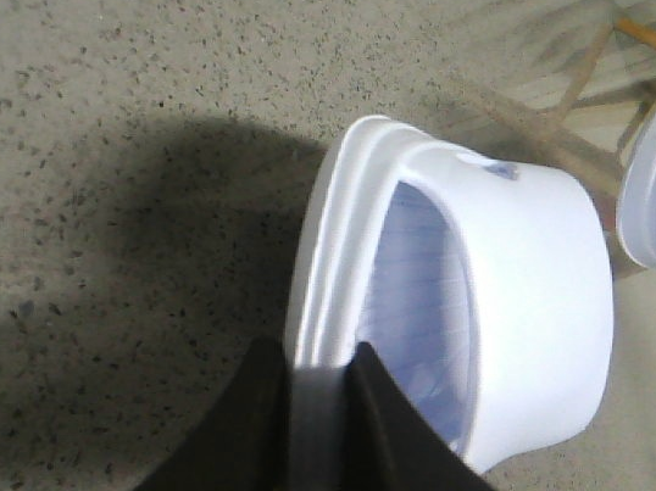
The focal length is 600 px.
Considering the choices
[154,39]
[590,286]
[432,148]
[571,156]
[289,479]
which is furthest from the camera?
[571,156]

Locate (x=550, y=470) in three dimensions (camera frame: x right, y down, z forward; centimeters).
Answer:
(13.3, 13.5, 37.5)

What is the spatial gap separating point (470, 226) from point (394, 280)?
1.37 inches

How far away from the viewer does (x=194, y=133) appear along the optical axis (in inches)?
7.63

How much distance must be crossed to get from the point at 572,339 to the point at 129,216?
4.89 inches

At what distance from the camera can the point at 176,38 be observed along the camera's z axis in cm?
19.4

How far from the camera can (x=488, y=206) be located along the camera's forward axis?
0.492ft

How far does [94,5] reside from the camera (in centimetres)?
17.2

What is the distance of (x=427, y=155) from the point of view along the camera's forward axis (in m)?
0.14

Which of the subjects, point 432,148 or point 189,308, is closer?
point 432,148

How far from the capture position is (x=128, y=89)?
0.18m

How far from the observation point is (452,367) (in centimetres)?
17.3

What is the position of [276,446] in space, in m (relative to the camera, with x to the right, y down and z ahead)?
(-0.008, 0.031, 0.096)

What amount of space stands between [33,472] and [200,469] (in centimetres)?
8.7

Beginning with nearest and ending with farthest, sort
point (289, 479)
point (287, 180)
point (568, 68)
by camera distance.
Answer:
point (289, 479) → point (287, 180) → point (568, 68)

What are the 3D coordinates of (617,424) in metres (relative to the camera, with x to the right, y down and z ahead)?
(0.230, 0.142, 0.497)

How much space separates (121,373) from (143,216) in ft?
0.14

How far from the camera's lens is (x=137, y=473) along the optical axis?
0.16 m

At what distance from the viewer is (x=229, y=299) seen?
19.3 cm

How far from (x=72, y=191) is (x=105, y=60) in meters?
0.04

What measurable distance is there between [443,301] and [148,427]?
89 millimetres

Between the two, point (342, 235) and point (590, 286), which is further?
point (590, 286)

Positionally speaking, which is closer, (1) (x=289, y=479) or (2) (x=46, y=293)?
(1) (x=289, y=479)
